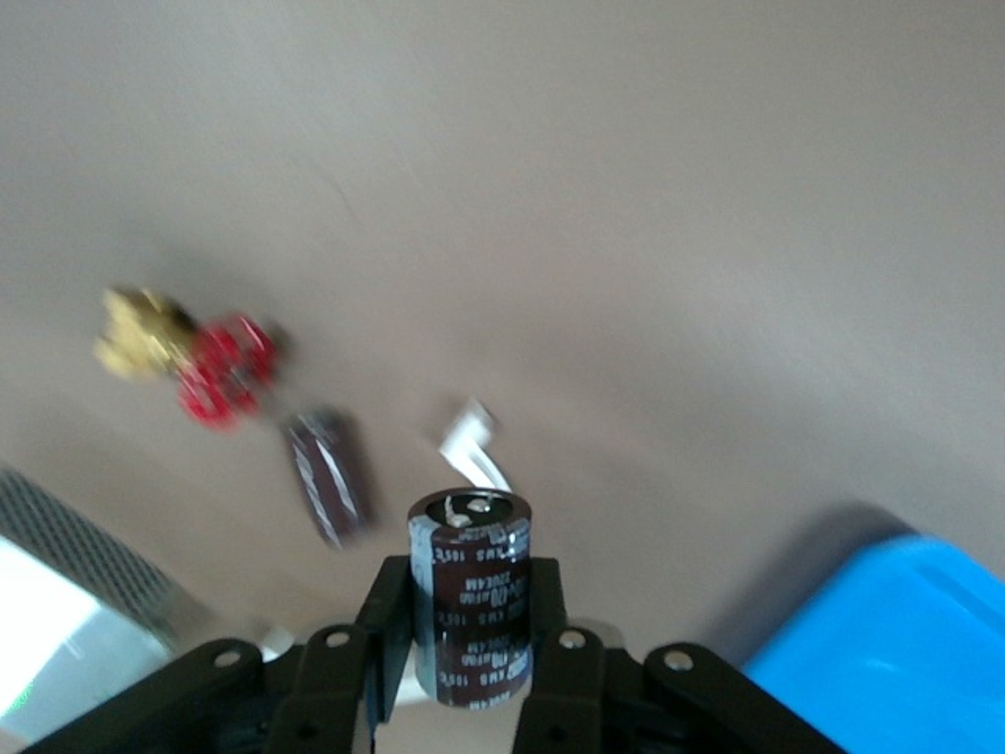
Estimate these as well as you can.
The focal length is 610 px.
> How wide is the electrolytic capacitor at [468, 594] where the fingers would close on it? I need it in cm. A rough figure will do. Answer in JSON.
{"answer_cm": 3}
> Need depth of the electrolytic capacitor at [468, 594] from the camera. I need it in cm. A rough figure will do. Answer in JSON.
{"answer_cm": 14}
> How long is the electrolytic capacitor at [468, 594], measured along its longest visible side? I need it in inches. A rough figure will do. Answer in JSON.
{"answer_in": 2}
